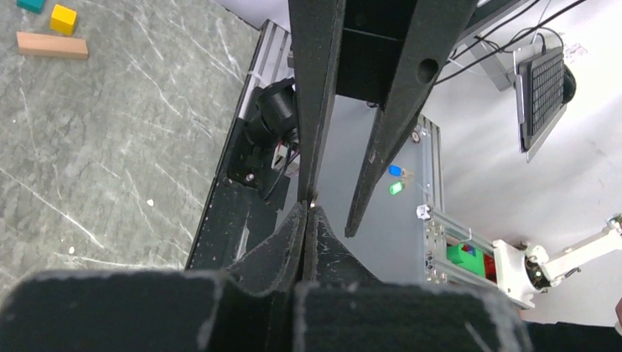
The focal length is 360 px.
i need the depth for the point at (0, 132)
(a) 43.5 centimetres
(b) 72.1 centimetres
a
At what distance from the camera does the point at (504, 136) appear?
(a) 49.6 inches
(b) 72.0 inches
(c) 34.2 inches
a
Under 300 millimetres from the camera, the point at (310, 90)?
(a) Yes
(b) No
a
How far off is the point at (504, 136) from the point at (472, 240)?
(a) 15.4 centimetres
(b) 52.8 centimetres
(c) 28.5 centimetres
b
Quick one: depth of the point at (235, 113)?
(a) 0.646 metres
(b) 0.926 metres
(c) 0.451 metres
a
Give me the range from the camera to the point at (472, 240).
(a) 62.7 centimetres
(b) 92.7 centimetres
b
